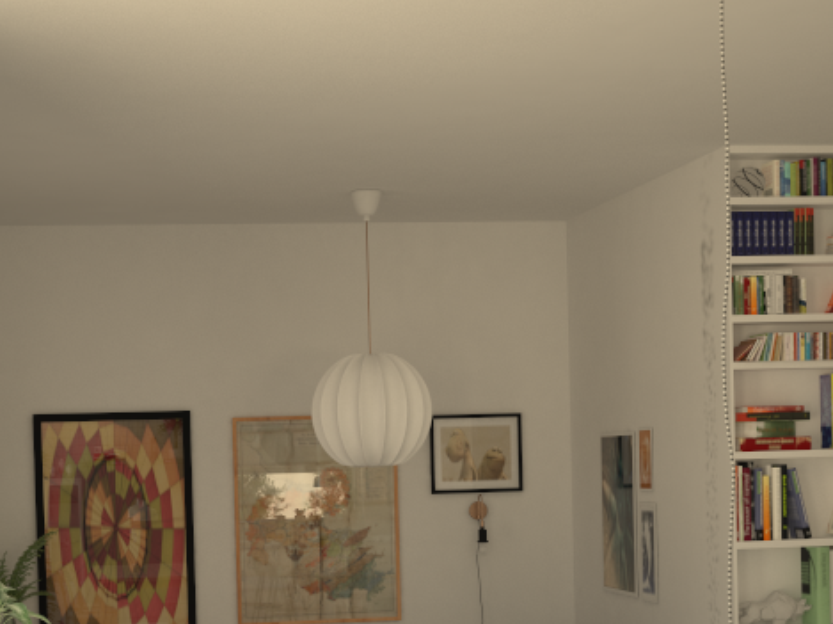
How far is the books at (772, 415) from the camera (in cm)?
639.6
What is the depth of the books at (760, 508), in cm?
637.8
